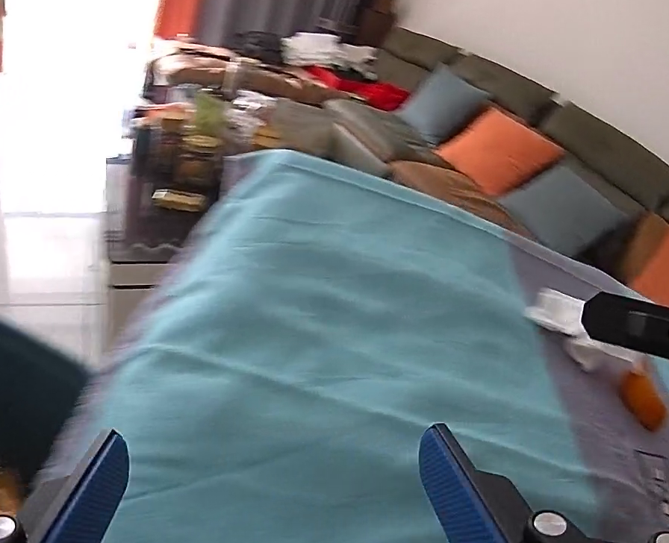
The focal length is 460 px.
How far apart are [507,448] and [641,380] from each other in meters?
0.155

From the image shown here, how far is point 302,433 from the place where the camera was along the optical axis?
0.494 ft

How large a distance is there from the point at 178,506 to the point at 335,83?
8.018ft

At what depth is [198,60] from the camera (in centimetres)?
201.4

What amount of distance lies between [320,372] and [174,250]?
0.617 m

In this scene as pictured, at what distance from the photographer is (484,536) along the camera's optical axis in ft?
0.241

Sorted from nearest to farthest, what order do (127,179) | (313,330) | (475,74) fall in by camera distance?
(313,330) → (127,179) → (475,74)

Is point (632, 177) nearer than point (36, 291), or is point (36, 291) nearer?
point (36, 291)

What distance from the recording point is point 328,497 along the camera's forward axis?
5.28 inches

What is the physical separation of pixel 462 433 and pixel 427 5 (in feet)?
10.444

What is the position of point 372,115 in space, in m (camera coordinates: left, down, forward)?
(-0.187, -0.709, 2.016)

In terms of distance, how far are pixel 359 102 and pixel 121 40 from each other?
2025 millimetres

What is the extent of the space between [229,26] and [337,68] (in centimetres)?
100.4

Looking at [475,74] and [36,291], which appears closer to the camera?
[36,291]

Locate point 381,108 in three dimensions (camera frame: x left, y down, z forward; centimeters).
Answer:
(-25.6, -83.3, 224.9)

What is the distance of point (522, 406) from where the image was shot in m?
0.204

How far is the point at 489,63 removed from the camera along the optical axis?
2064mm

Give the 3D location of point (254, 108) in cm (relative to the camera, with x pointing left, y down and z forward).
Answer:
(19.4, -42.0, 111.4)

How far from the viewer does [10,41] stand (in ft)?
7.692

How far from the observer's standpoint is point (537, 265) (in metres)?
0.349

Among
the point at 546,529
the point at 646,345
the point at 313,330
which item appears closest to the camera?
the point at 546,529

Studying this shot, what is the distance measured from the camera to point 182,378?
15.5 centimetres
